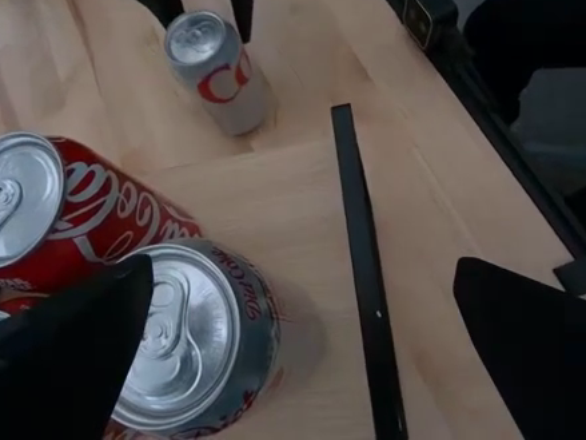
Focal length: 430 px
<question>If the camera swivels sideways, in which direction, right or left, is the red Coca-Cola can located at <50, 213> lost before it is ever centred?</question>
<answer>right</answer>
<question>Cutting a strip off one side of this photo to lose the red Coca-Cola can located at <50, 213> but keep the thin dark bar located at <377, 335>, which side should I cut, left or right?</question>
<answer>left</answer>
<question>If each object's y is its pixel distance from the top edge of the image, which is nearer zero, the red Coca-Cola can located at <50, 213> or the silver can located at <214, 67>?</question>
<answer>the silver can</answer>
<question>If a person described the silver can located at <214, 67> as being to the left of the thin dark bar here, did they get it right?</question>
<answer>yes</answer>
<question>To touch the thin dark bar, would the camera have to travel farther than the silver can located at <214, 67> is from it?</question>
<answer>no</answer>
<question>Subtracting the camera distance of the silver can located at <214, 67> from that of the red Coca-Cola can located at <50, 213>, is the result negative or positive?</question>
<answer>negative</answer>
